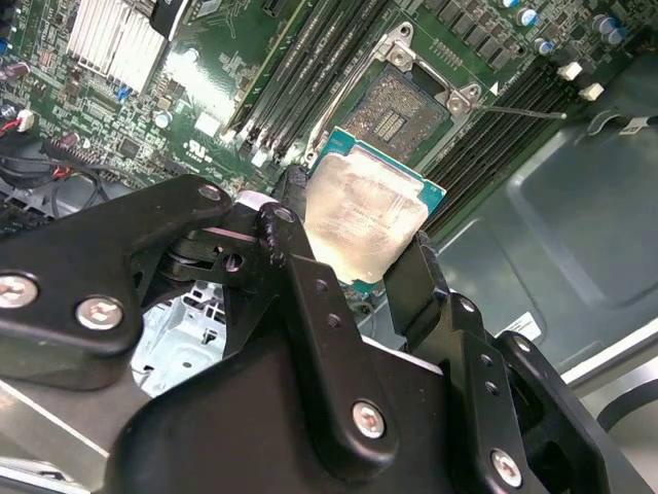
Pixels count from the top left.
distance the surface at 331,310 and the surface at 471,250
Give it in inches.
Straight line: 8.7 in.

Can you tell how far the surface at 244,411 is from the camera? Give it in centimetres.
About 6.1 cm from the camera.

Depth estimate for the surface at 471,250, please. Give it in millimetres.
About 280 mm from the camera.

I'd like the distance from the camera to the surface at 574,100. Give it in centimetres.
24.4 cm or so.

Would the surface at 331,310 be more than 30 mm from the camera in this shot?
Yes

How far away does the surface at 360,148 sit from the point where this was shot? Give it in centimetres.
The camera is 13.5 cm from the surface at 360,148.

